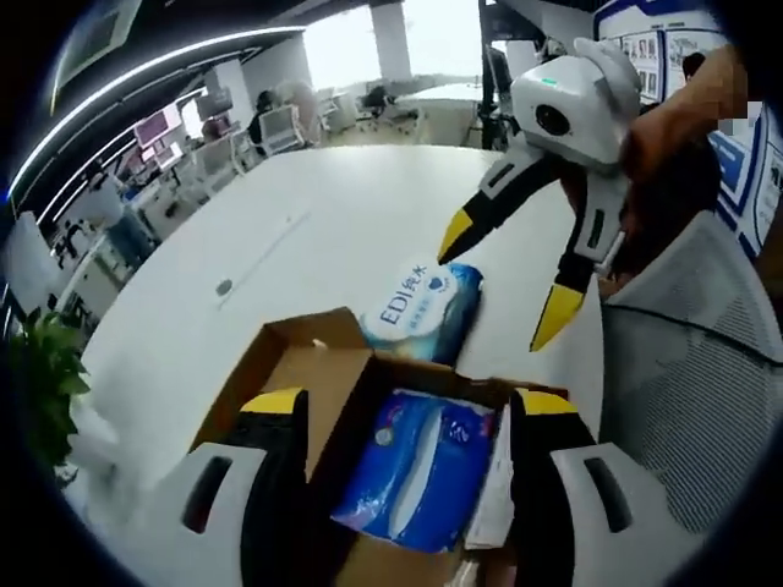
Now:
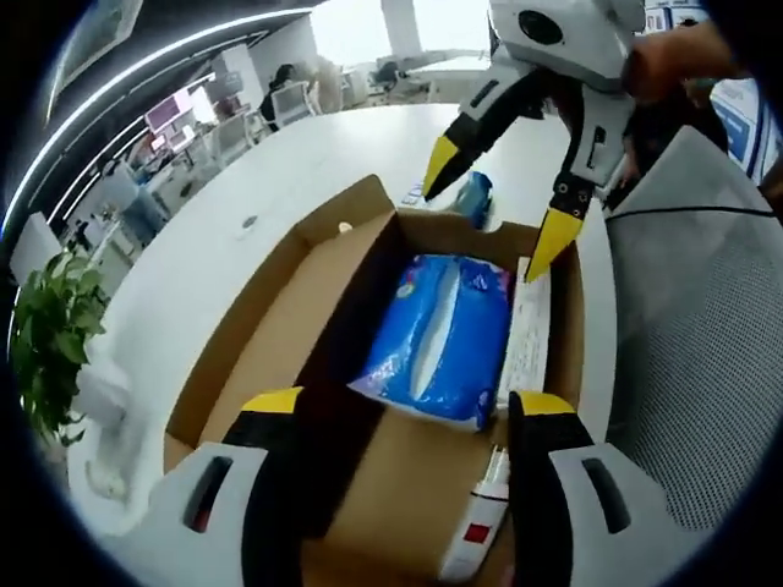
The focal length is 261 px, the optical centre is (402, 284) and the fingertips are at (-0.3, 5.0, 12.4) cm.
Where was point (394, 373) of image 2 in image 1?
[374, 516]
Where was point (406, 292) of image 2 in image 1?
[385, 440]
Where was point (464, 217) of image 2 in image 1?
[448, 354]
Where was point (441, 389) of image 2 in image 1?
[417, 529]
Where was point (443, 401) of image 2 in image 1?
[419, 539]
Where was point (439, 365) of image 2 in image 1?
[417, 510]
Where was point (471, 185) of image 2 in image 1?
[461, 292]
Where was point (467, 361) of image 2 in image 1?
[443, 508]
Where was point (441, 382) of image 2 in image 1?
[418, 523]
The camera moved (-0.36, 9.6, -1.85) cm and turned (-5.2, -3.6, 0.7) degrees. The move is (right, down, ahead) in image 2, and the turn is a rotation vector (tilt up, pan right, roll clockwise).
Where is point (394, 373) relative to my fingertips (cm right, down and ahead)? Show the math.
Same point in image 1: (374, 516)
Lens distortion: too large to triangulate
Estimated depth ≈ 16.4 cm
Right of the camera ≈ -0.5 cm
Down from the camera ≈ 5.8 cm
From the fingertips = (right, down, depth) - fingertips = (-0.5, 5.8, 16.4) - (-0.3, 5.0, 12.4) = (-0.2, 0.8, 4.0) cm
Between the fingers? no
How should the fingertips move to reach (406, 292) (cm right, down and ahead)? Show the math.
Same point in image 1: (385, 440)
Lens distortion: too large to triangulate
Estimated depth ≈ 20.2 cm
Right of the camera = (x - centre x) × depth / focal length = (406 - 402) × 20.2 / 261 = 0.3 cm
Down from the camera = (y - centre y) × depth / focal length = (292 - 284) × 20.2 / 261 = 0.6 cm
From the fingertips = (right, down, depth) - fingertips = (0.3, 0.6, 20.2) - (-0.3, 5.0, 12.4) = (0.6, -4.4, 7.8) cm
Between the fingers? no
